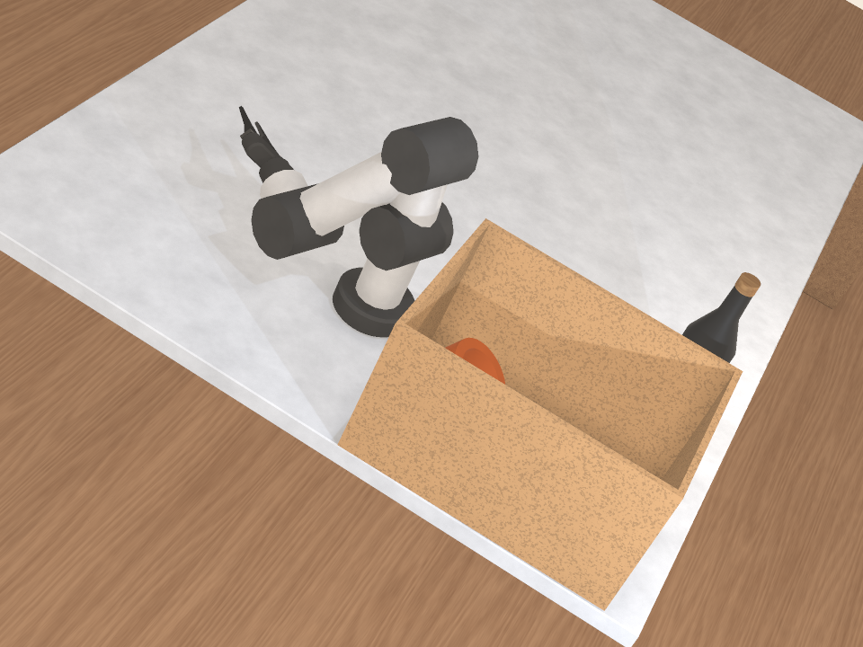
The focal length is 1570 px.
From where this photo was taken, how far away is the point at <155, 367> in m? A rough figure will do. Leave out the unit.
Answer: 3.3
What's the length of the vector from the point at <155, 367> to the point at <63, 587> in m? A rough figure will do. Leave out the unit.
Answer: 0.6
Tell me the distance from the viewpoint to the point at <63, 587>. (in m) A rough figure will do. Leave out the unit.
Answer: 2.8
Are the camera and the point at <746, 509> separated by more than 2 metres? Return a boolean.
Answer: True
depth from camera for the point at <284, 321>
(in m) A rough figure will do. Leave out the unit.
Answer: 2.2
